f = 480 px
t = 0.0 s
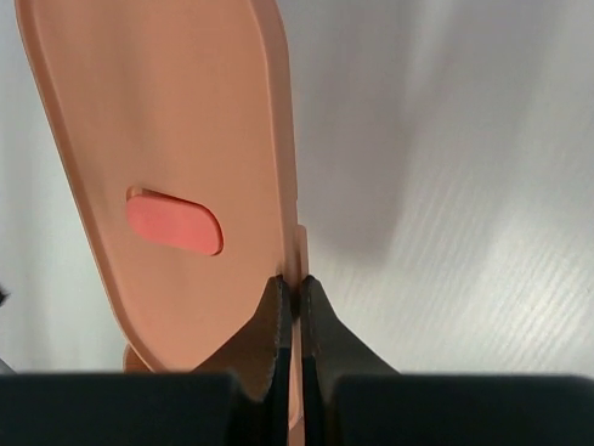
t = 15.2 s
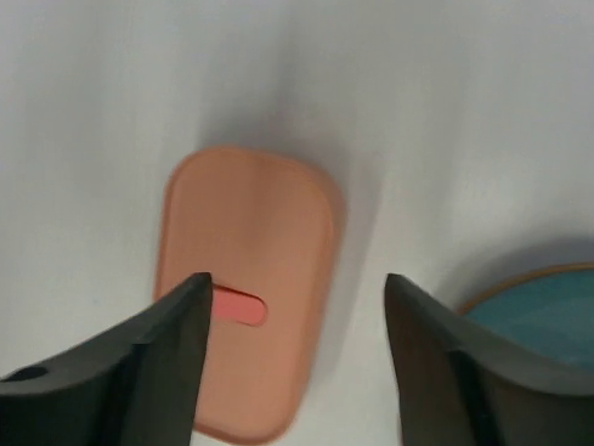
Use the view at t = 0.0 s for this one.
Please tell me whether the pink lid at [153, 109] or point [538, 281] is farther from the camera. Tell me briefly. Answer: point [538, 281]
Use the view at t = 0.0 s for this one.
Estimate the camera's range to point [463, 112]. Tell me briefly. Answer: Approximately 19.8 cm.
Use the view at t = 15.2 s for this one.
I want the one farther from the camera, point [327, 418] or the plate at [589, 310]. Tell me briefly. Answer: Point [327, 418] is further.
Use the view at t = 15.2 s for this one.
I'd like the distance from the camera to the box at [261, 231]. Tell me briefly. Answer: The camera is 26.9 cm from the box at [261, 231].
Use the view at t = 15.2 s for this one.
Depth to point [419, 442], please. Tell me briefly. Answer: It's about 10.6 cm away.
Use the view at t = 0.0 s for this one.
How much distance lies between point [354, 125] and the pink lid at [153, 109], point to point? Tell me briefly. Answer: The distance is about 11.0 cm.
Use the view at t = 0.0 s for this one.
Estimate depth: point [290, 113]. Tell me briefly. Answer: Roughly 12.0 cm from the viewpoint.
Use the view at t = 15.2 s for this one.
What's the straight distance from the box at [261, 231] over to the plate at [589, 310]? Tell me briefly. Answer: Somewhere around 18.9 cm.
